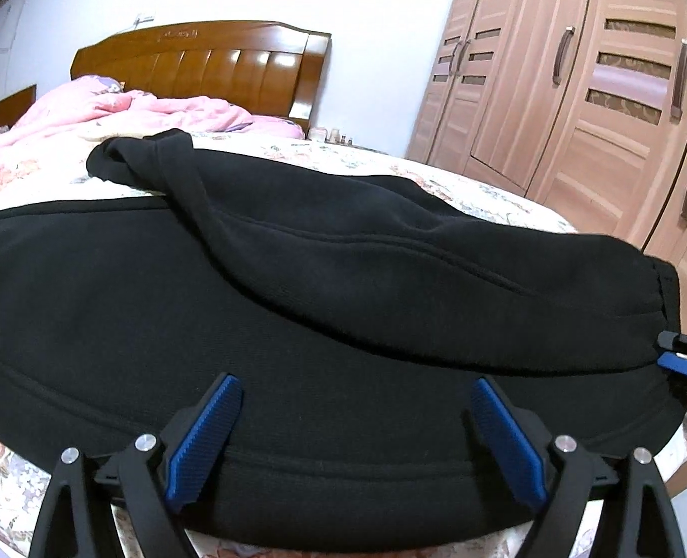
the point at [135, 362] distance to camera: 10.6 centimeters
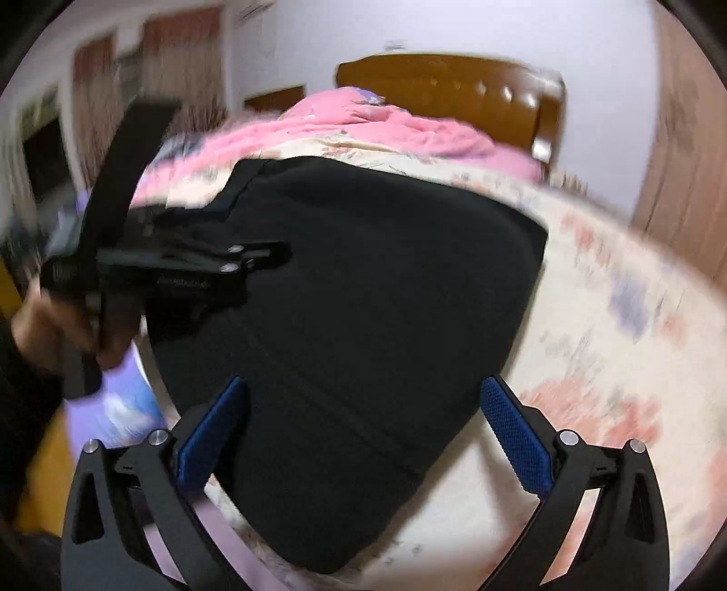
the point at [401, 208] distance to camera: 18.6 centimeters
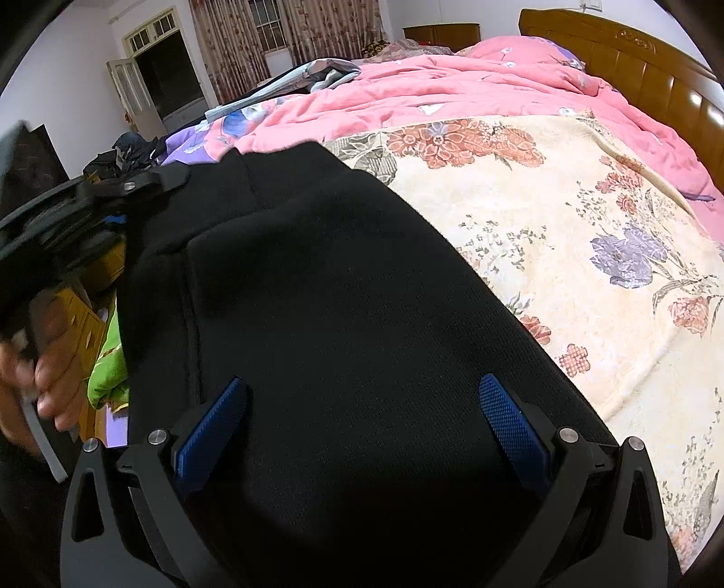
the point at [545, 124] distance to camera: 22.3 centimeters
